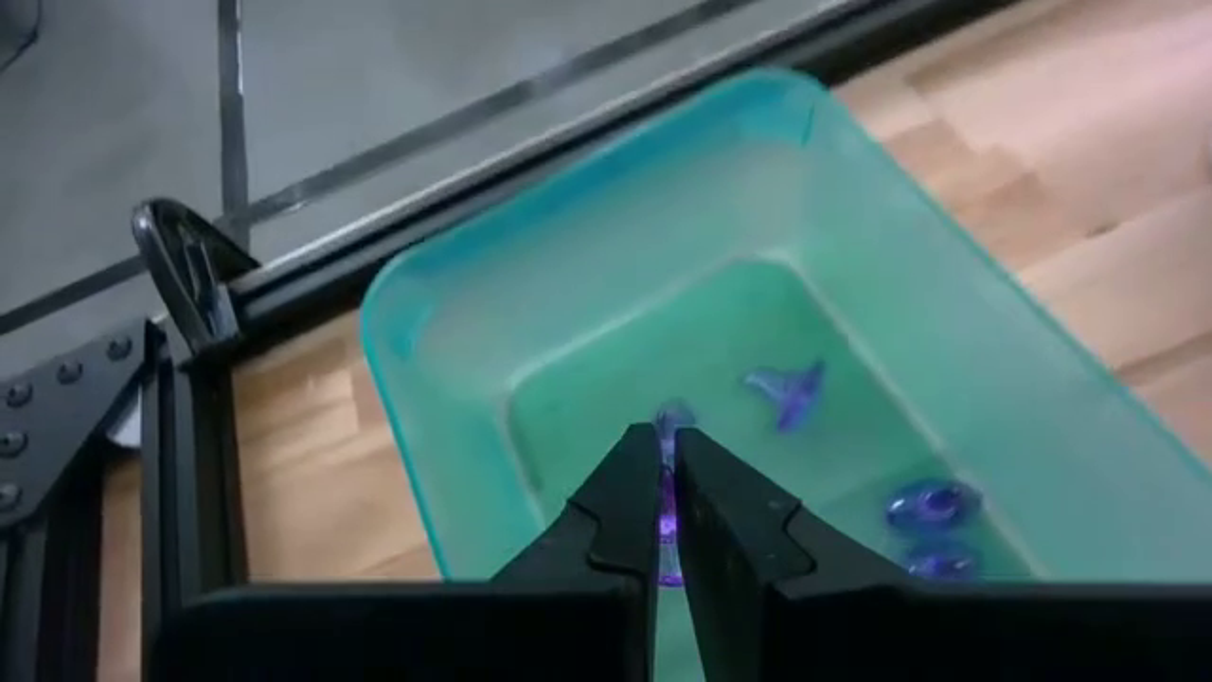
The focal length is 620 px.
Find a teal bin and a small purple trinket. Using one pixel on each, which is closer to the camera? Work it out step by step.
Teal bin: pixel (733, 247), depth ≈ 20.5 cm
Small purple trinket: pixel (788, 387), depth ≈ 18.5 cm
Comparison: 18.5 < 20.5
Answer: small purple trinket
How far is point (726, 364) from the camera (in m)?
0.192
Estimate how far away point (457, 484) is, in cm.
16.6
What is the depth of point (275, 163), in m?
1.545
